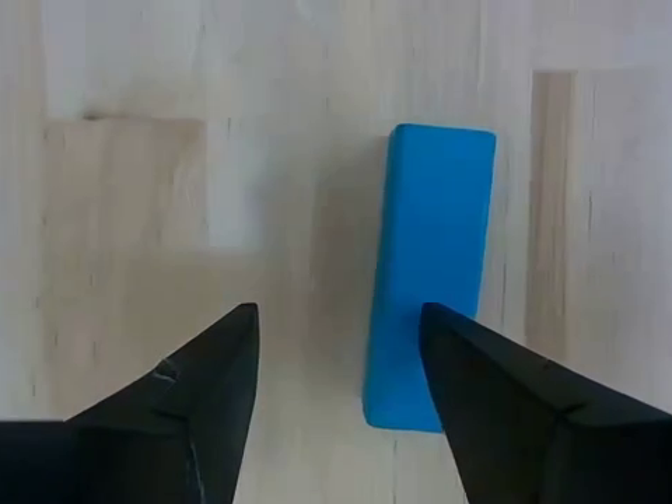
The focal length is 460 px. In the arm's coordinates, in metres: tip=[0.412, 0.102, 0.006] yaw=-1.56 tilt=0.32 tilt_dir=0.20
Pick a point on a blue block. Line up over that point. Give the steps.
Blue block: at (429, 273)
Going straight down, the gripper lands at: (349, 314)
Offset right in the picture ≈ 0.018 m
Offset up in the picture ≈ 0.013 m
Picture right, in the arm's axes = (cos(yaw), sin(yaw)) = (cos(-1.56), sin(-1.56)) = (0.011, -1.000)
Picture up, in the arm's axes = (-sin(yaw), cos(yaw)) = (1.000, 0.011)
Move = offset right × picture right + offset up × picture up = 0.018 × (0.011, -1.000) + 0.013 × (1.000, 0.011) = (0.013, -0.018) m
Target = tip + move = (0.412, 0.102) + (0.013, -0.018) = (0.425, 0.084) m
Length of the move = √(0.013² + (-0.018)²) = 0.022 m
Lined up to begin with (within 0.02 m)? 0.022 ≥ 0.02, so no
